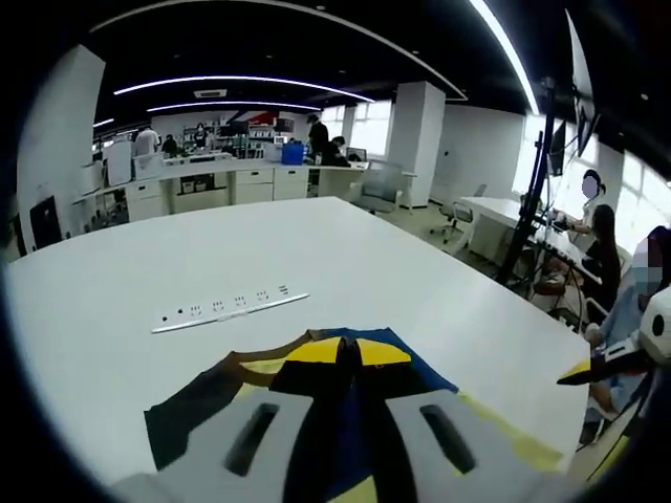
Between the spot at x=295, y=171 and the spot at x=392, y=326, the object deeper in the scene is the spot at x=295, y=171.
Between the spot at x=201, y=132 and the spot at x=232, y=165, the one more in the foreground is the spot at x=232, y=165.
The camera sees the spot at x=488, y=84 at a depth of 2.4 m.
The distance from the camera to the spot at x=384, y=139 comes out to 4.7 m.
The distance from the camera to the spot at x=402, y=363 comes out to 0.1 m.
Going straight from the spot at x=232, y=165 to the spot at x=201, y=132 covers 3.9 m.
